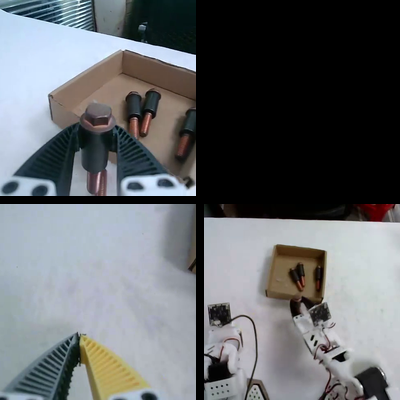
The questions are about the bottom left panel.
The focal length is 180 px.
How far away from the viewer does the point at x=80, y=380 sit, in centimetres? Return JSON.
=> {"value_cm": 15.4}
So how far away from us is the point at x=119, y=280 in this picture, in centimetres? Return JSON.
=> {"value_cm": 19.2}
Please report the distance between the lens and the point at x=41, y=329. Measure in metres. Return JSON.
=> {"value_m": 0.174}
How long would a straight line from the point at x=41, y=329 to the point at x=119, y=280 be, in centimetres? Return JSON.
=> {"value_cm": 9.2}
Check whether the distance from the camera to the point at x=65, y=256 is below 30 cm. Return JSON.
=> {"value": true}
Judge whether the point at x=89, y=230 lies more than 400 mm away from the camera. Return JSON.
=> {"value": false}
